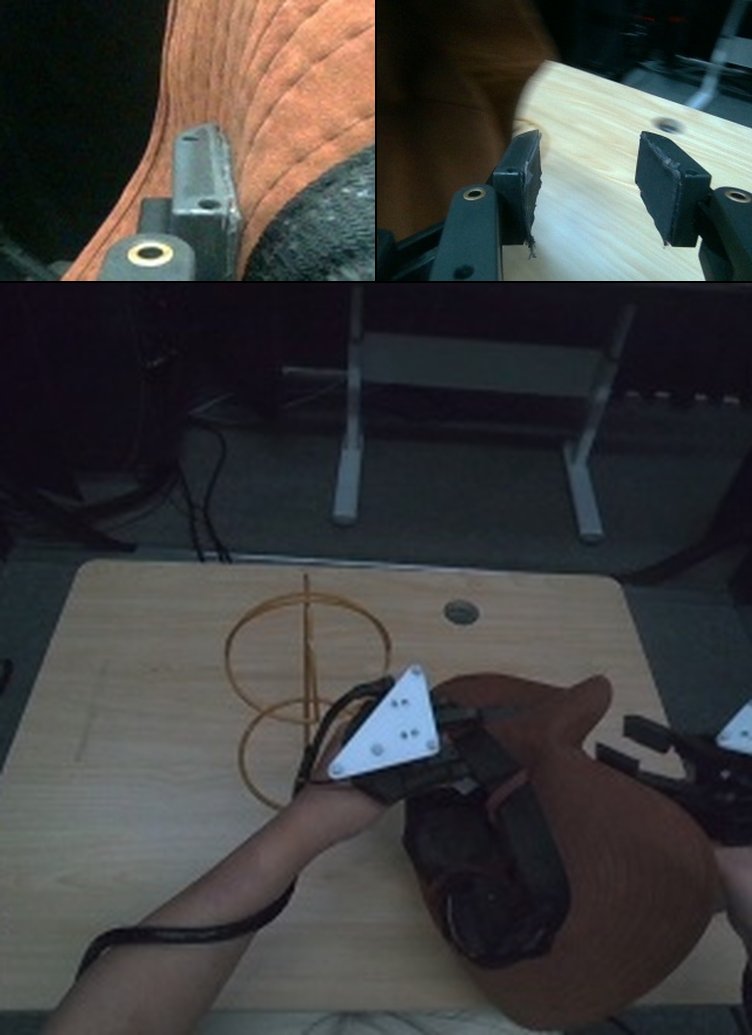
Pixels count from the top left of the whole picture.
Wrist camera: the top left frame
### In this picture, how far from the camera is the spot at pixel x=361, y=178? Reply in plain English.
It's roughly 0.07 m from the lens.

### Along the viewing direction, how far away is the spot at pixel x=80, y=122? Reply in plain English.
Around 1.38 m.

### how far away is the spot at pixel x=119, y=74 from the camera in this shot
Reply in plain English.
1.29 m from the camera.

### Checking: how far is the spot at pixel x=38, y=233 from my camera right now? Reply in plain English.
Around 1.58 m.

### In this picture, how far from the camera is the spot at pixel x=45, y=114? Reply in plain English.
1.39 m.

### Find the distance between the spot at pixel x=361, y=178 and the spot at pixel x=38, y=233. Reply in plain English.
Approximately 1.60 m.

